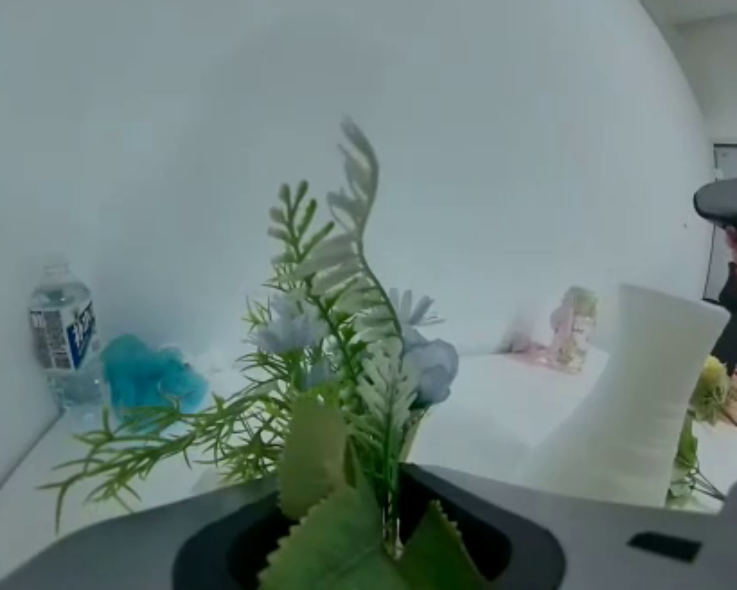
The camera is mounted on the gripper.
Input: By how much does the camera's distance to the surface at x=513, y=340 exceed its distance to the surface at x=486, y=92, in inches? Roughly is fine. Leave out the unit.
Output: 6
Input: Which one is more in the foreground, the surface at x=532, y=205 or the surface at x=178, y=119?
Output: surface at x=178, y=119
Input: Compared with the surface at x=457, y=405, is the surface at x=520, y=96 closer to the camera? Answer yes or no.
Output: No.
Input: Camera distance of the surface at x=306, y=116, in inches? Roughly is fine. Leave out the unit.
Output: 15
Input: Work out how far the surface at x=178, y=119 is from the surface at x=532, y=205. Use inches. Roughly is fine. Leave out the unit.
Output: 26
